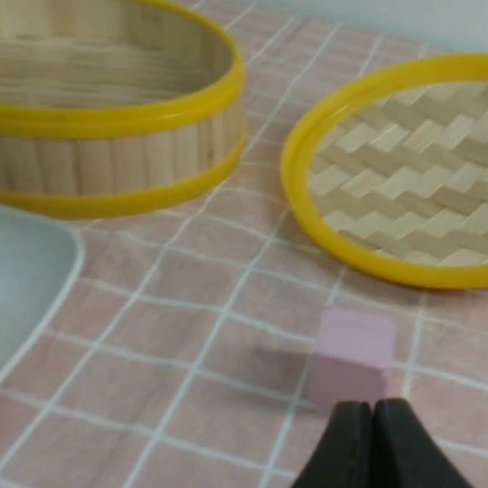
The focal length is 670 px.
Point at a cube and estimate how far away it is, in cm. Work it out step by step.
Pixel: (349, 369)
Opposite edges: (313, 354), (390, 369)
Size in the image = √((390 − 313)² + (369 − 354)²) = 78 px
Physical size ≈ 3.3 cm
Depth = focal length × physical size ÷ size in the image = 670 × 3.3 ÷ 78 = 28.3 cm
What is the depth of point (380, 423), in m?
0.104
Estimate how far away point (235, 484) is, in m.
0.264
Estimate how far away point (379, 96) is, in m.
0.489
